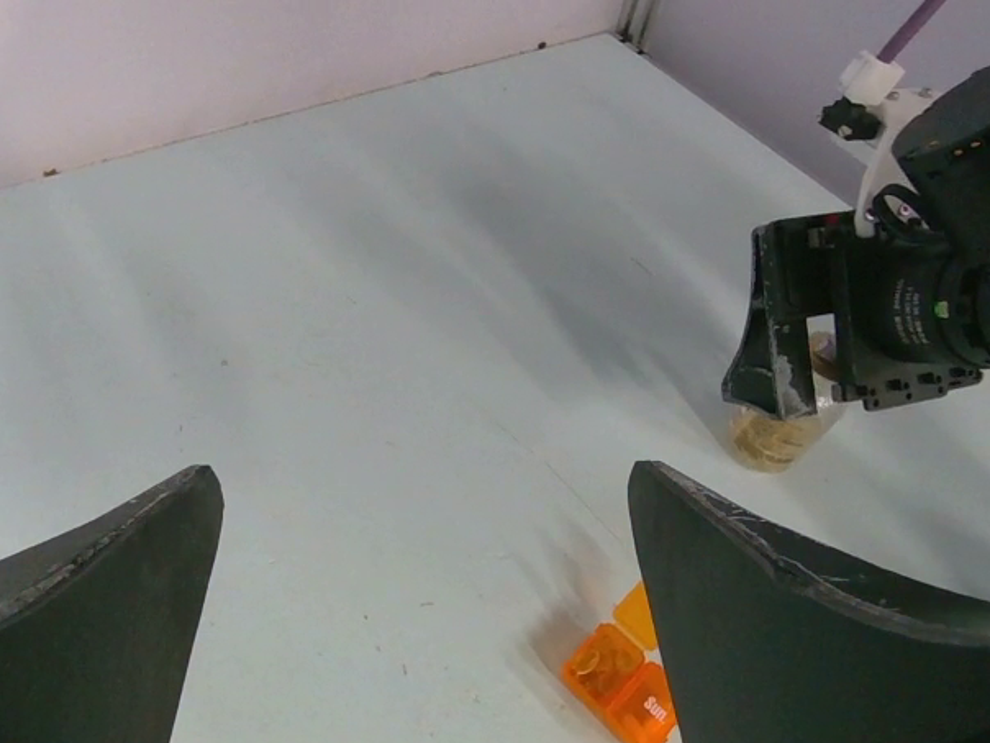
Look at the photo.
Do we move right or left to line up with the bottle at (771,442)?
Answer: The answer is right.
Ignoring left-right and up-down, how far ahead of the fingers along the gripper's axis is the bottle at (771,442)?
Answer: 18.2 centimetres along the approach axis.
